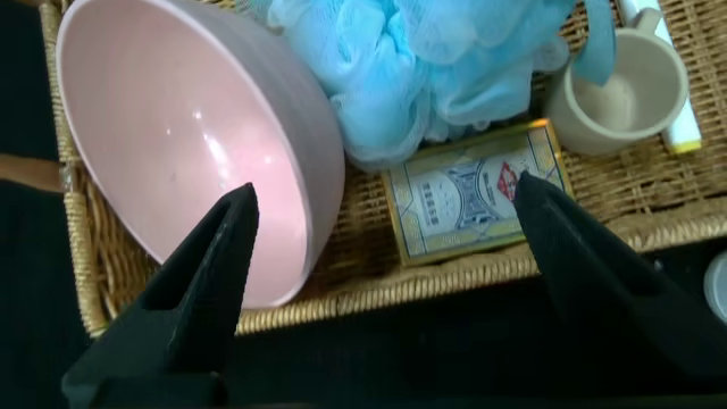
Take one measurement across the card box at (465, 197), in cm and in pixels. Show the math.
Real size ≈ 9.5 cm
Opposite edges: (391, 217), (562, 171)
Size in the image = √((562 - 391)² + (217 - 171)²) = 177 px
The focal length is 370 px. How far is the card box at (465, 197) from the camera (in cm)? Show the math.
Distance from the camera = focal length × real size / size in the image = 370 × 9.5 / 177 = 19.9 cm
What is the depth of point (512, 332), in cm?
21.4
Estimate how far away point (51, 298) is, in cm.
26.4
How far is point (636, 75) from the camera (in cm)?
19.2
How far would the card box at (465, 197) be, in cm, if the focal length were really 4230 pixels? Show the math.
Distance from the camera = focal length × real size / size in the image = 4230 × 9.5 / 177 = 227.0 cm
